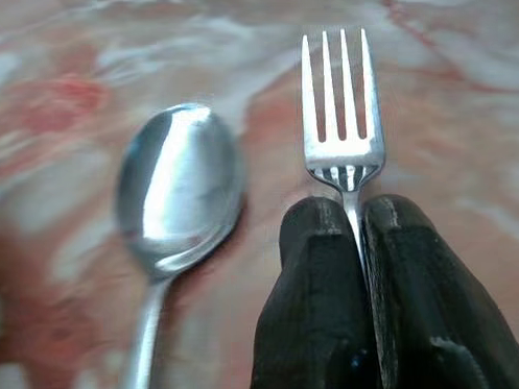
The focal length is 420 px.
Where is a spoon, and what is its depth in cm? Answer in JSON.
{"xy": [180, 191], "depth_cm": 12.0}
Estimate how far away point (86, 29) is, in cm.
22.4
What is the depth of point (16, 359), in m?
0.109
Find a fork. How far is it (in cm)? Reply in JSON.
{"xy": [345, 163], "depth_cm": 13.2}
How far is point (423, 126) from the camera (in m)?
0.158
